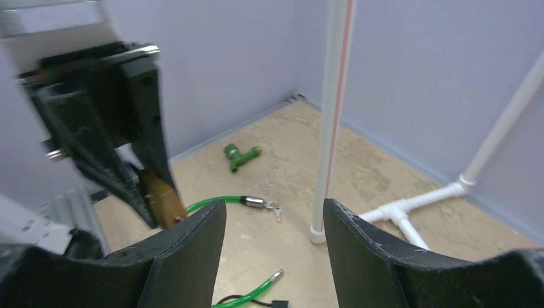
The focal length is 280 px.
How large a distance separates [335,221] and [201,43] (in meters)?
0.732

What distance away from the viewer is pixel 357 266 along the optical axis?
85 mm

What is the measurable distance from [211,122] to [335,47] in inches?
26.00

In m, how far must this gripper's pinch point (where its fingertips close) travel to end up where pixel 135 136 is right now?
0.134

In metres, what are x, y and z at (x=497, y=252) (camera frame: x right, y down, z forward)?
(0.450, 0.193, 0.562)

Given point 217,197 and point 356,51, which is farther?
point 356,51

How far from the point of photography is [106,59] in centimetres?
17.2

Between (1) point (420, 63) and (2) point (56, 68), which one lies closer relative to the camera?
(2) point (56, 68)

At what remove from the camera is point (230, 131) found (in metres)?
0.909

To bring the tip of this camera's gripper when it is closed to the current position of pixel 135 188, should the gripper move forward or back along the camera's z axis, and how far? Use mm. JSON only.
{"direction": "forward", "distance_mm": 55}

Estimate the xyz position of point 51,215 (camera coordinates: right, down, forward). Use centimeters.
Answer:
(-55.1, 14.0, 67.2)

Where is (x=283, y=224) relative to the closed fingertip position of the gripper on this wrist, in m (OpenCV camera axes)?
(0.017, 0.124, 0.484)

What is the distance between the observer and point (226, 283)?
1.782 feet

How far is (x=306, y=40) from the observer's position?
0.881 metres

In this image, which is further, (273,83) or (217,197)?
(273,83)

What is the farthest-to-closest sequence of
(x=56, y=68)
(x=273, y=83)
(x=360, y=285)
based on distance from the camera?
1. (x=273, y=83)
2. (x=56, y=68)
3. (x=360, y=285)

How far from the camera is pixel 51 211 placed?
68.1cm

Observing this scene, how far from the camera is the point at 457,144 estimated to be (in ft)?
2.090

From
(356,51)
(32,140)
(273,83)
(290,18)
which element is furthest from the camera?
(273,83)

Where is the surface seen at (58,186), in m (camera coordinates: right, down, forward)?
(-0.553, 0.072, 0.694)

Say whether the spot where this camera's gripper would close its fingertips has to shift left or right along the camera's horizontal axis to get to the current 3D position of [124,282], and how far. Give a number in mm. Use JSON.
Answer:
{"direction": "left", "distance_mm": 26}

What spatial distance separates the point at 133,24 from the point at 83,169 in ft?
1.742

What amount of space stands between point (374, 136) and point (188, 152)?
56.0 cm

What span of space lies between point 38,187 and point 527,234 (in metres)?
1.116

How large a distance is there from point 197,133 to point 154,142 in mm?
691

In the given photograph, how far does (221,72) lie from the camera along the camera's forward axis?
0.813 m

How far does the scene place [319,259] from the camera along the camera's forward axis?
57.0 cm
